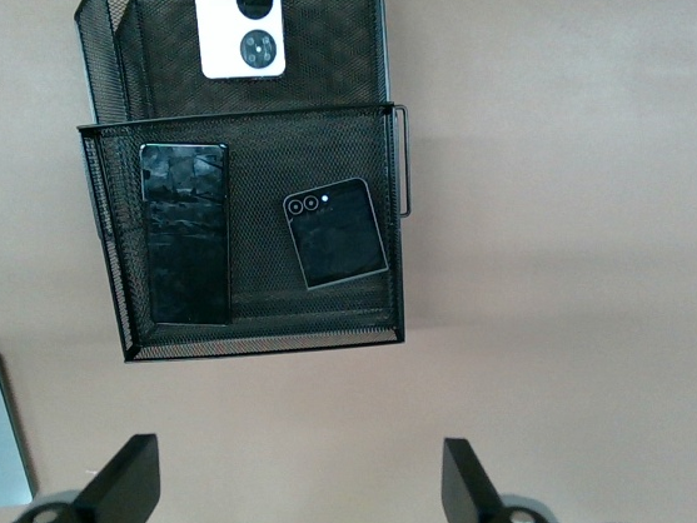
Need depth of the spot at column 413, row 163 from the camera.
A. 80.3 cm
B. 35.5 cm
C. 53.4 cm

C

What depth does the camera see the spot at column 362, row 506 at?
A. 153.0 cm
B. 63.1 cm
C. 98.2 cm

B

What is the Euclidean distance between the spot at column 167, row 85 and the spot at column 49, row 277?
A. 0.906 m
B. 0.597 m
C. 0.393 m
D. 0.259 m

D

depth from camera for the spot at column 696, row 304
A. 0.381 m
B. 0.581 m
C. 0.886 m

B

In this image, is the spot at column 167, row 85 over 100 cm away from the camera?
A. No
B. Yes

A

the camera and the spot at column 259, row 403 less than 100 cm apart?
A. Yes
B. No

A

